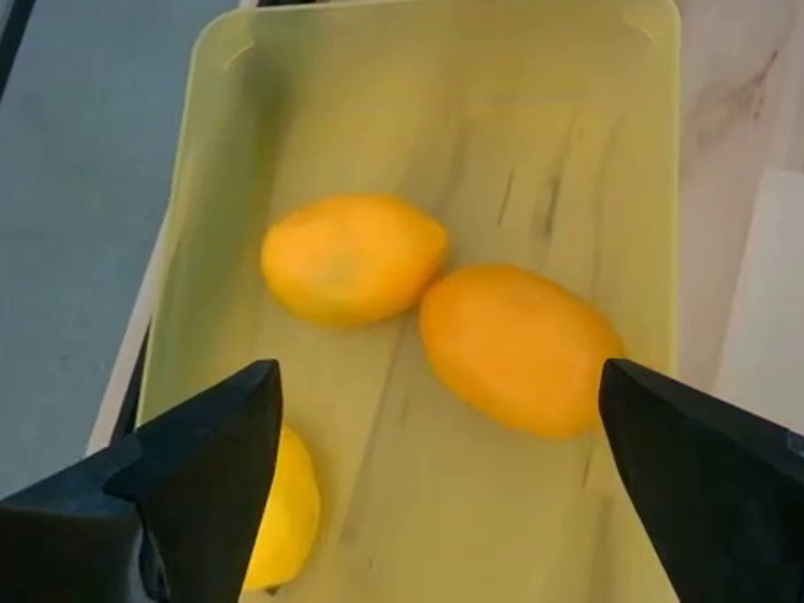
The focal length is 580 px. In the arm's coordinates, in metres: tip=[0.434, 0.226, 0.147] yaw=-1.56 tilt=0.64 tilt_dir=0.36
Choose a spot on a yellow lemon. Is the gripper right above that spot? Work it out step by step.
Yellow lemon: at (290, 520)
Spot straight below the gripper: (491, 411)
Error right in the picture ≈ -0.082 m
Error up in the picture ≈ -0.041 m
Picture right, in the arm's axes = (cos(yaw), sin(yaw)) = (cos(-1.56), sin(-1.56)) = (0.011, -1.000)
Picture up, in the arm's axes = (-sin(yaw), cos(yaw)) = (1.000, 0.011)
Move = error right × picture right + error up × picture up = -0.082 × (0.011, -1.000) + (-0.041) × (1.000, 0.011) = (-0.042, 0.082) m
New position = tip + move = (0.434, 0.226) + (-0.042, 0.082) = (0.392, 0.308) m
Length of the move = √((-0.042)² + 0.082²) = 0.092 m
Lined up (within 0.02 m)? 0.092 ≥ 0.02, so no
